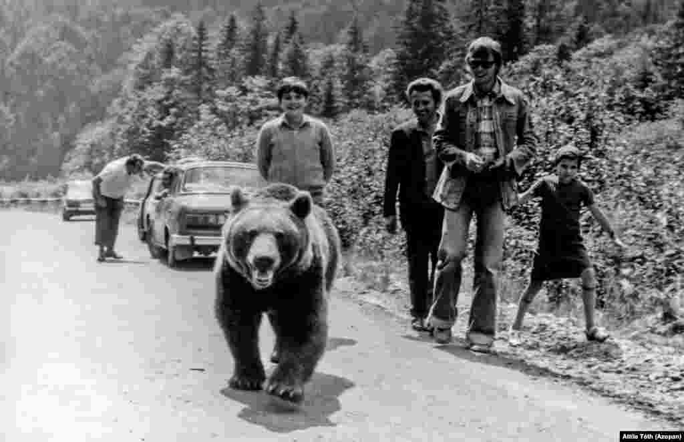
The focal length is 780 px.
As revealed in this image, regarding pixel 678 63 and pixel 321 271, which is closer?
pixel 321 271

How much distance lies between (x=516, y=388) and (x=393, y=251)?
7.03 m

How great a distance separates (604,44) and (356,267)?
213 ft

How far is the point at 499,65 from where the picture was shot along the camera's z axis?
6.58m

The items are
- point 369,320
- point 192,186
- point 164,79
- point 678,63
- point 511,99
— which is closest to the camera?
point 511,99

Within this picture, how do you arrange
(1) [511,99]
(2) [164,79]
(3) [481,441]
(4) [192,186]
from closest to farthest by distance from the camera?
(3) [481,441]
(1) [511,99]
(4) [192,186]
(2) [164,79]

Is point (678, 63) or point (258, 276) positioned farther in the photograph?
point (678, 63)

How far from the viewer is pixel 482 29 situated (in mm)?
67812

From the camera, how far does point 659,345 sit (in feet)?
21.9

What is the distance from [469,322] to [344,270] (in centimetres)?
537

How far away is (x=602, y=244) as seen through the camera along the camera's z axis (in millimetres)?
8789

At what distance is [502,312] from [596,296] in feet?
3.83

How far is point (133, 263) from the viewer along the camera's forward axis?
13742 millimetres

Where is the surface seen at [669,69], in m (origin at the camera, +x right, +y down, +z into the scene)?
(25.93, -12.03, 61.34)

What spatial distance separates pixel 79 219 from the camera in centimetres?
3434

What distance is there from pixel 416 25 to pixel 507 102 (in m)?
65.1

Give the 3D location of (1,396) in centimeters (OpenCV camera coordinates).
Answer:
(-207, 107, 472)

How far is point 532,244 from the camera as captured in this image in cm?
951

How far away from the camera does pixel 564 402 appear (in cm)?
512

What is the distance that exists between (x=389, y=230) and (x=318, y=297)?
3.10 meters

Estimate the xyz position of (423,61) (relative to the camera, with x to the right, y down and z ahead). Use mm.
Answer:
(7344, -14298, 69562)

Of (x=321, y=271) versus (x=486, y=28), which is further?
(x=486, y=28)

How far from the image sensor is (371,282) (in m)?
10.8
